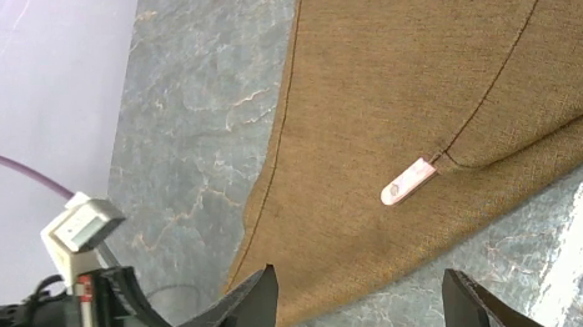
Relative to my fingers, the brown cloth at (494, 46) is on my right.
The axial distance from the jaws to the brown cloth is 155 millimetres.
